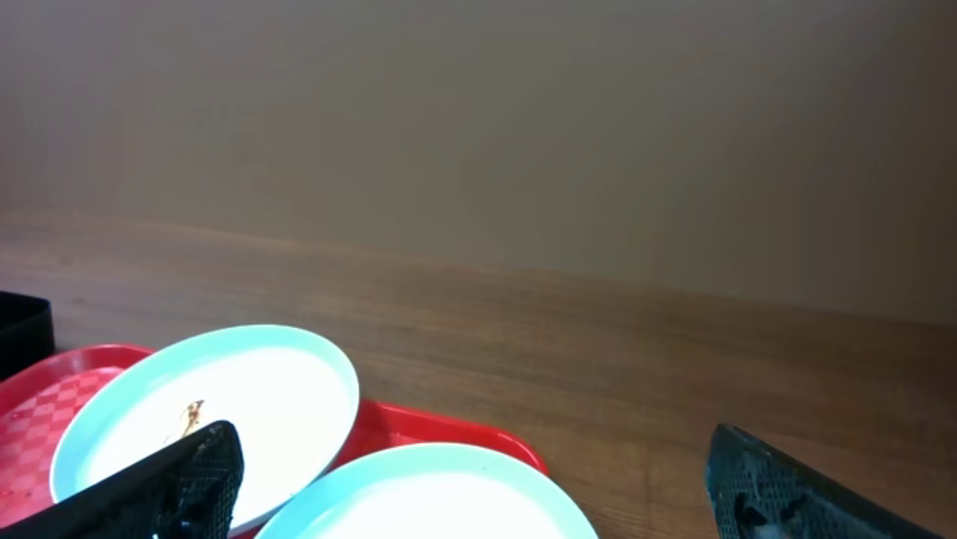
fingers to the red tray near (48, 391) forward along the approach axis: 0.226 m
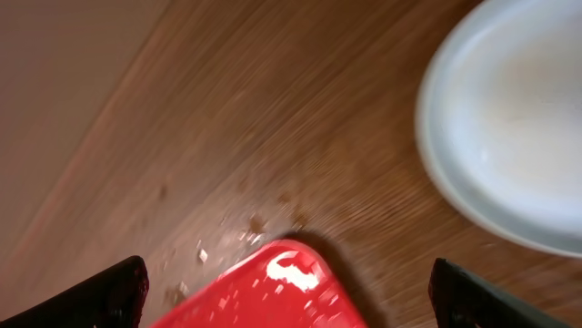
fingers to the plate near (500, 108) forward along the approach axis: 0.147 m
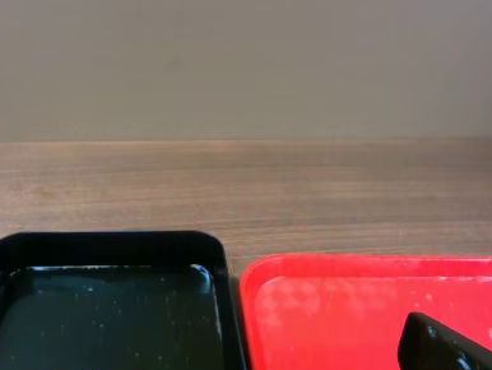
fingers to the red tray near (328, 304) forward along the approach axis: 0.189 m
